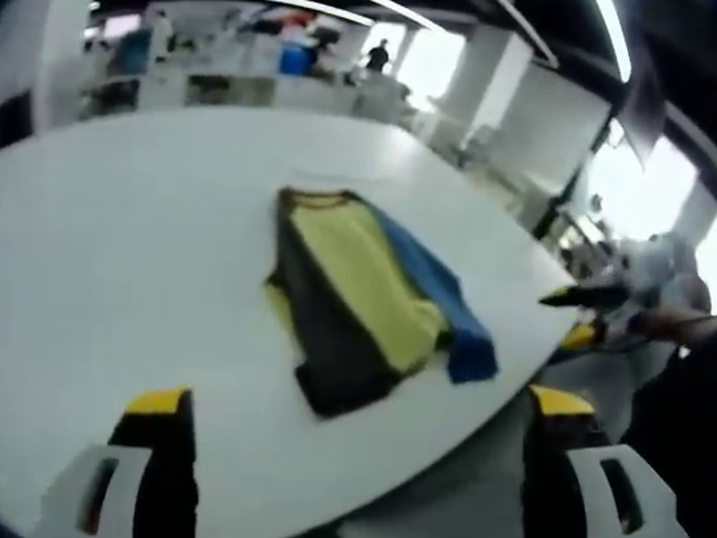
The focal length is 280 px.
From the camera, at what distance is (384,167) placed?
80.0 cm

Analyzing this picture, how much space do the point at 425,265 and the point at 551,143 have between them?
15.507 feet

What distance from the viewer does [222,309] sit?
0.301 metres

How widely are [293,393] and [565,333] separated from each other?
0.587 m

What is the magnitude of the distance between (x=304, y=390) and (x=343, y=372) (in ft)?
0.151

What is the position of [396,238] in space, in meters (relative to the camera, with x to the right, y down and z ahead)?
(0.066, -0.053, 0.482)

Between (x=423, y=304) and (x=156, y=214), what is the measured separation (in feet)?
1.439

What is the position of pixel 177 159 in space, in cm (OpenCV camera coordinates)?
(-40.6, -25.0, 50.3)

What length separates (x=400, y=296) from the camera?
1.206ft

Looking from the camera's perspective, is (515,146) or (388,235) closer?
(388,235)

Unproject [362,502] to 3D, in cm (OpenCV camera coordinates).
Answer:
(0.4, 21.6, 19.4)

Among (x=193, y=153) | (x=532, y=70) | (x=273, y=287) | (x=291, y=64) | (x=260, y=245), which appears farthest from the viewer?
(x=532, y=70)

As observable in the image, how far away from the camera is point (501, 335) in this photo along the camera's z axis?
0.426 metres

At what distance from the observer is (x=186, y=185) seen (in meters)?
0.446

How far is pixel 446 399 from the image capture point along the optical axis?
30.7 cm

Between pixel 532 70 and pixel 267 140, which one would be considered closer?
pixel 267 140

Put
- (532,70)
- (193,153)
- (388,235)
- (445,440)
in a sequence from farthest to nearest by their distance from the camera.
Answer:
(532,70) → (193,153) → (388,235) → (445,440)

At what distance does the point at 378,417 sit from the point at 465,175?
385.5cm

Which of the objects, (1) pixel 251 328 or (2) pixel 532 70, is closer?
(1) pixel 251 328

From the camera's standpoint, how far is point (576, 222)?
2.603ft

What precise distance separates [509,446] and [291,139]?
869mm

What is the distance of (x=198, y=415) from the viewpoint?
0.206 m

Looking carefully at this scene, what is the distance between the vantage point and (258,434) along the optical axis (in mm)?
217
